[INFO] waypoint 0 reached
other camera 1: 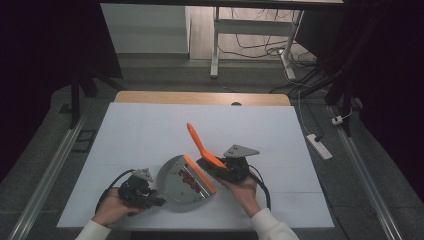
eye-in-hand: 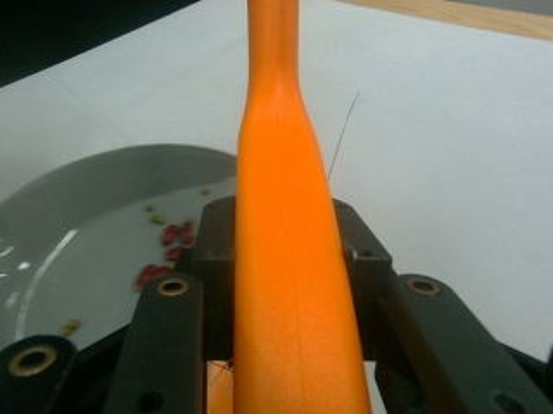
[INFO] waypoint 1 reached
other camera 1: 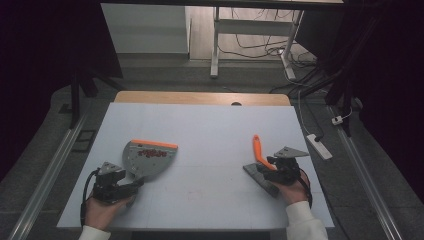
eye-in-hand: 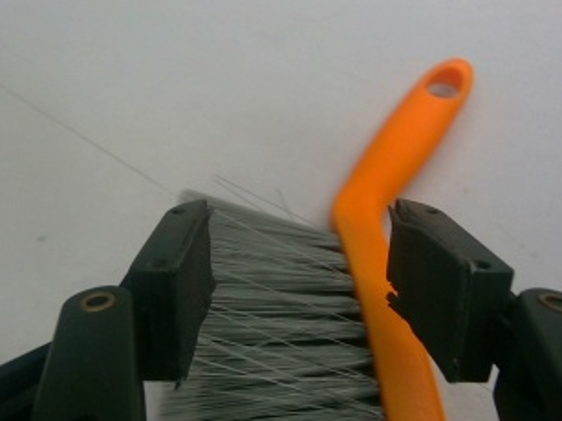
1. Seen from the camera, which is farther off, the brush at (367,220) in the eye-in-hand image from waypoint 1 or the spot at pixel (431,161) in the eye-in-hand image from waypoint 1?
the spot at pixel (431,161) in the eye-in-hand image from waypoint 1
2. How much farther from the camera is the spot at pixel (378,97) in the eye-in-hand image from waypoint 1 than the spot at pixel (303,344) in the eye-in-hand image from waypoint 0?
0.134 m
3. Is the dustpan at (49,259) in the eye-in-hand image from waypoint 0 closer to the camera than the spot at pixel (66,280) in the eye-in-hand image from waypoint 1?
no
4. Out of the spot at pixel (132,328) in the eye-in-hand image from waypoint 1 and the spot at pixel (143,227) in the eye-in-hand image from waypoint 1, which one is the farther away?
the spot at pixel (143,227) in the eye-in-hand image from waypoint 1
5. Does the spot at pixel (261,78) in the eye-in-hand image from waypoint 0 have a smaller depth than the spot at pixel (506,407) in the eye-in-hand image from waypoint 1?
no
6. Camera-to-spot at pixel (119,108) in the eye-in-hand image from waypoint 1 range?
0.199 m
